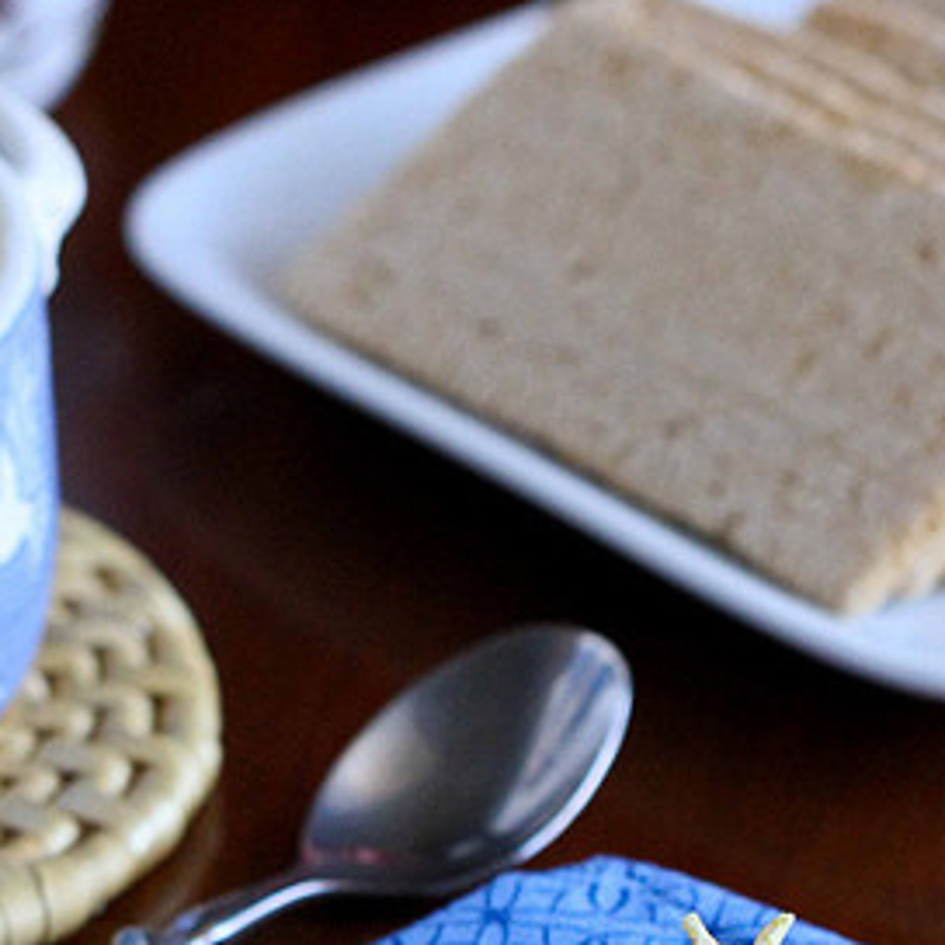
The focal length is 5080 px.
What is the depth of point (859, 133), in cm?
79.0
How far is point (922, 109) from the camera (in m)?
0.810
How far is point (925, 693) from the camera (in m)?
0.703
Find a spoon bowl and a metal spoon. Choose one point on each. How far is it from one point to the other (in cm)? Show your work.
Spoon bowl: at (474, 762), depth ≈ 69.8 cm
Metal spoon: at (359, 835), depth ≈ 68.4 cm
Difference across the image ≈ 1.8 cm
Depth difference = 69.8 - 68.4 = 1.4 cm
Straight-line distance = √(difference across the image² + depth difference²) = √(1.8² + 1.4²) = 2.3 cm
